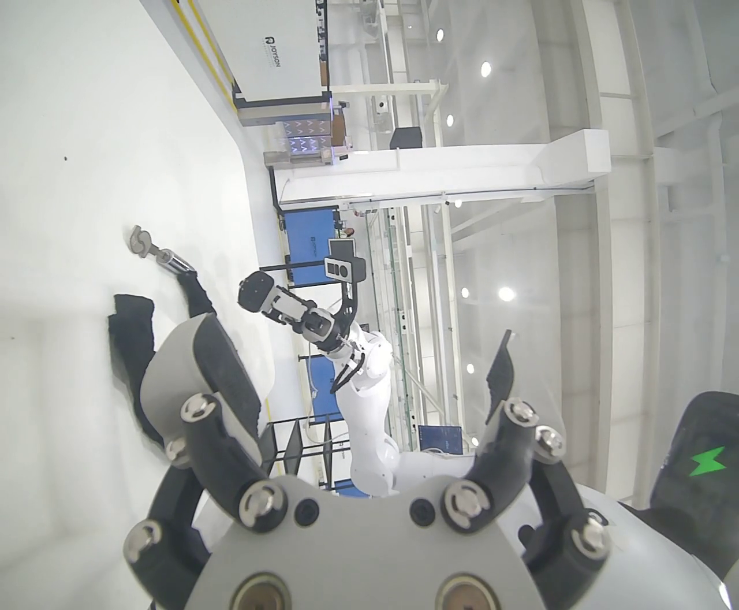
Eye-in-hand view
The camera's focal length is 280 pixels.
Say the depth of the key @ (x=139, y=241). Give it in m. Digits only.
0.26
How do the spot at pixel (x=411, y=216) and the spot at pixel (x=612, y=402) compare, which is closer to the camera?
spot at pixel (x=612, y=402)
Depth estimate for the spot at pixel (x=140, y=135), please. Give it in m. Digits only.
0.28
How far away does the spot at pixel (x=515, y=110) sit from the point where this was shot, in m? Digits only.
3.73
